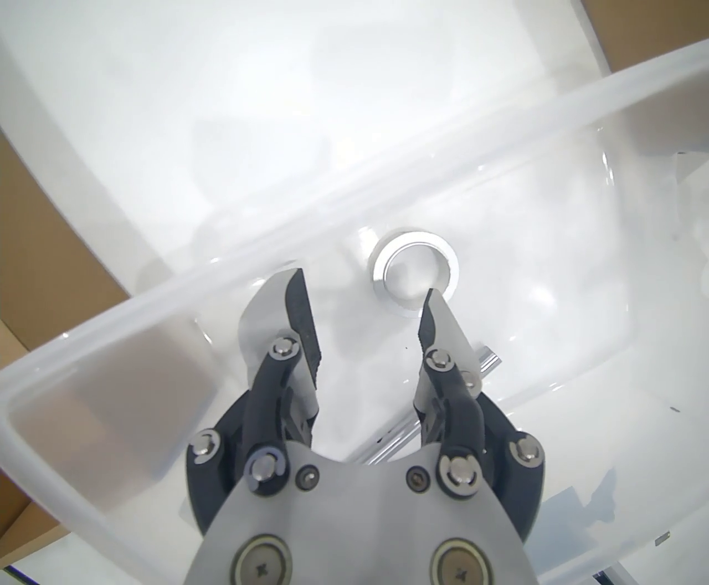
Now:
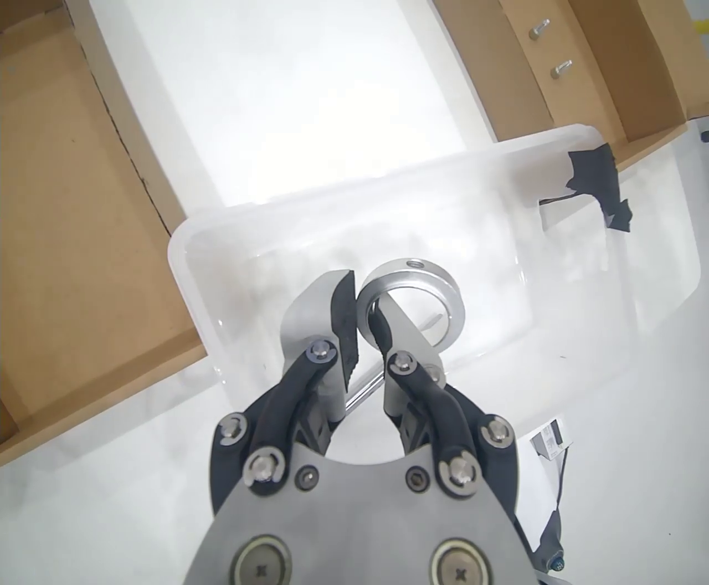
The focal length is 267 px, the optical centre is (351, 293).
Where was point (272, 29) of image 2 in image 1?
out of view
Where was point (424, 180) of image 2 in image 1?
[464, 124]
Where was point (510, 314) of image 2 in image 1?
[596, 326]
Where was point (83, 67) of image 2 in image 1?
out of view
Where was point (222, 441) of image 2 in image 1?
on the gripper
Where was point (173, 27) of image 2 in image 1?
out of view
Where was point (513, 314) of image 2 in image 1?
[600, 326]
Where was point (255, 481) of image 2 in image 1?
on the gripper
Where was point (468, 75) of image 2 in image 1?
out of view
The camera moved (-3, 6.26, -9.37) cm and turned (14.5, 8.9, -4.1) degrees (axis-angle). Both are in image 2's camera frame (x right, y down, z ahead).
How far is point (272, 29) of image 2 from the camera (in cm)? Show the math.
In image 1: out of view, so can't triangulate
Estimated depth ~ 22.6 cm
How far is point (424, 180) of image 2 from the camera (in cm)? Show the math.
In image 1: (464, 124)
Lens distortion: small
Corrected for the turn = (464, 124) rotated by (-14.5, -8.9, 4.1) degrees = (416, 218)
Disparity in y = 218 - 180 = 38 px
Pixels from centre = 218 - 293 = -75 px
Depth = (focal length * move down - pixels from centre * move ahead) / disparity = (267 * 6.26 - (-75) * (-9.37)) / 38 = (1671.42 - 702.75) / 38 = 968.67 / 38 = 25.5 cm
